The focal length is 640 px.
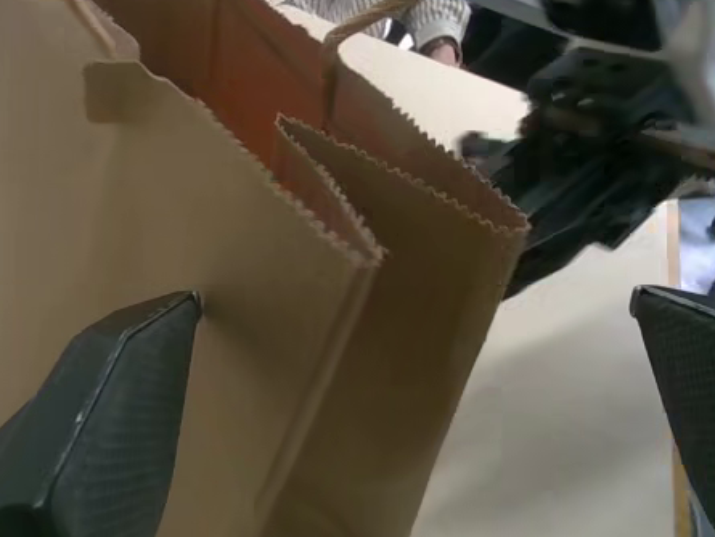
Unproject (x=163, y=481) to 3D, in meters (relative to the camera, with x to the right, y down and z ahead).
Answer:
(-0.025, 0.027, 0.079)

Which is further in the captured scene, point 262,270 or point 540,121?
point 540,121

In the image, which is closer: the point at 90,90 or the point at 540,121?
the point at 90,90

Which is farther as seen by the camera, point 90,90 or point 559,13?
point 559,13

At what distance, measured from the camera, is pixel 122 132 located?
0.400ft

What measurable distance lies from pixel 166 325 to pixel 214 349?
0.074 ft

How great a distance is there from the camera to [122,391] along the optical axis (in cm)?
6.9

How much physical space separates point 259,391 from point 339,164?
0.148 ft

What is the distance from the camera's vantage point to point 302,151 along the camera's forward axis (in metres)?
0.118

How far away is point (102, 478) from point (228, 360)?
4.3 cm

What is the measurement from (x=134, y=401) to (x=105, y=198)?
0.070 m

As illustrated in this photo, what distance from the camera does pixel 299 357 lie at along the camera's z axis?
0.317 feet

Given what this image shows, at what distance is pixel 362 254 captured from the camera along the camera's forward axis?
0.296 ft

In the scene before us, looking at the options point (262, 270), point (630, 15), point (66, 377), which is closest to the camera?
point (66, 377)

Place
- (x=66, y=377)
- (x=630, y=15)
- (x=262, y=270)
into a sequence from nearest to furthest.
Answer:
(x=66, y=377) < (x=262, y=270) < (x=630, y=15)

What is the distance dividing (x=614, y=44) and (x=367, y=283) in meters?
0.147

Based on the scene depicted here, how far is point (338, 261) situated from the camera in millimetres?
88

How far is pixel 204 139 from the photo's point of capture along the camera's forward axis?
101 mm

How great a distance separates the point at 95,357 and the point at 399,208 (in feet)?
0.217

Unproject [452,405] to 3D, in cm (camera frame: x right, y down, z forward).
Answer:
(2.1, 3.1, 14.4)

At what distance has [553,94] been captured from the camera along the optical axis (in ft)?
0.685

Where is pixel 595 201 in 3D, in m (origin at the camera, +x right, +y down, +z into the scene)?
(0.074, -0.021, 0.201)

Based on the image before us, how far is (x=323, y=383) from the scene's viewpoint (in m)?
0.097
